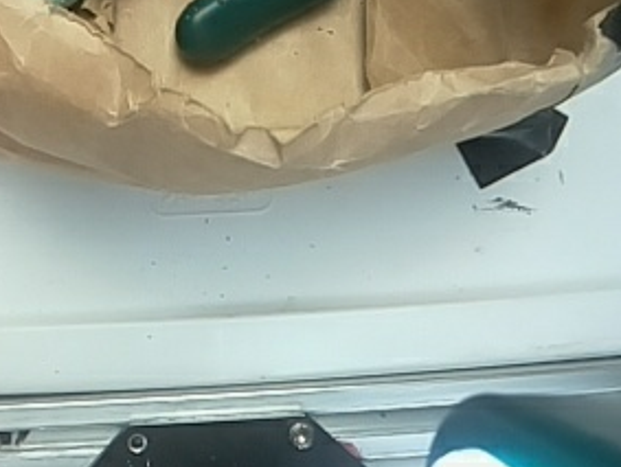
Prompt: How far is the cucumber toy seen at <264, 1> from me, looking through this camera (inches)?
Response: Around 10.7 inches.

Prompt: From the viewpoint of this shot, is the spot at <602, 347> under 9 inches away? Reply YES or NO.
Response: NO.

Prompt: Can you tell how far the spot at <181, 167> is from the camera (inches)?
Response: Around 7.0 inches.

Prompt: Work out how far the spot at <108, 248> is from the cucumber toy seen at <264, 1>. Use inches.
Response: Around 4.3 inches.

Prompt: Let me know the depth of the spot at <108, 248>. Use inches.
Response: Around 10.7 inches.

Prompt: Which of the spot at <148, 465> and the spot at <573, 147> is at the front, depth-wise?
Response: The spot at <148, 465>.

